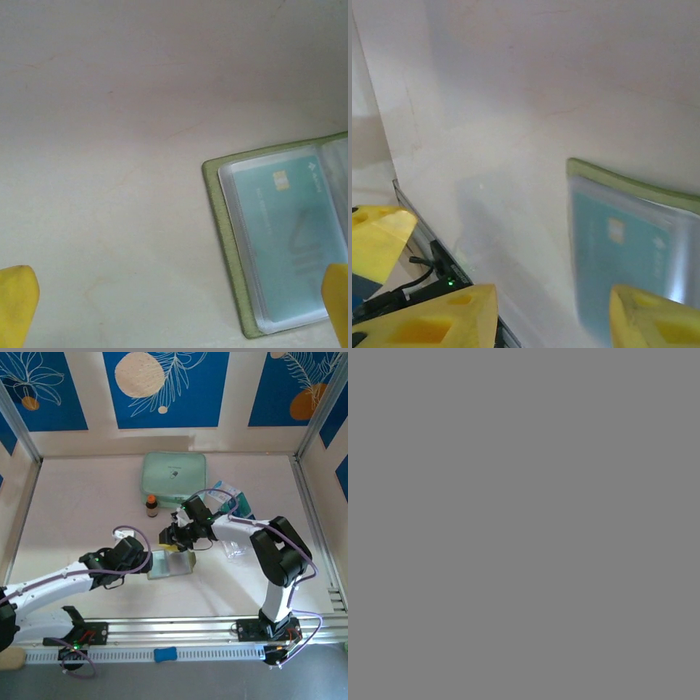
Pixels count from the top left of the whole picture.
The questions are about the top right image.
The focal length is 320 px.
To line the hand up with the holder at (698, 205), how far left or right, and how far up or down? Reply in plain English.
52 mm to the right and 14 mm up to line up with the holder at (698, 205).
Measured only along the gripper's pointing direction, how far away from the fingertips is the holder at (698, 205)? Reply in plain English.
Roughly 30 mm.
